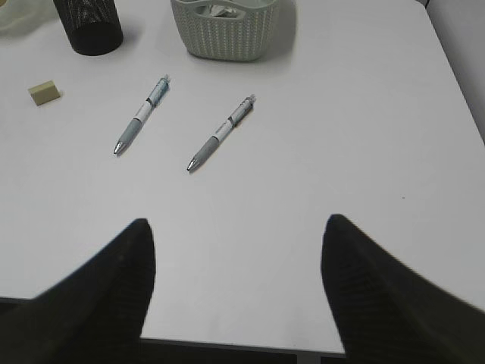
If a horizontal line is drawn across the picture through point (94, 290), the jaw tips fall above it.
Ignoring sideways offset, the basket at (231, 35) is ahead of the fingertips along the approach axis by 431 mm.
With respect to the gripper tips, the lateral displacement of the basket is 4 mm left.
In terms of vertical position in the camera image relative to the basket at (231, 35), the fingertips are further down.
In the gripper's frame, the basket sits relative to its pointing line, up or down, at 28 mm up.
